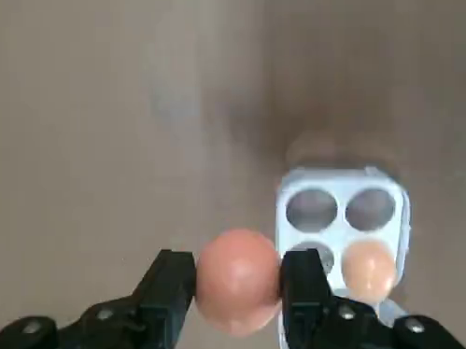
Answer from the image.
Say the depth of the egg located at column 237, row 300.
1. 17.2 cm
2. 12.2 cm
Answer: 2. 12.2 cm
How much is the width of the egg located at column 237, row 300?
1. 0.4 cm
2. 2.9 cm
3. 0.8 cm
4. 1.5 cm
Answer: 2. 2.9 cm
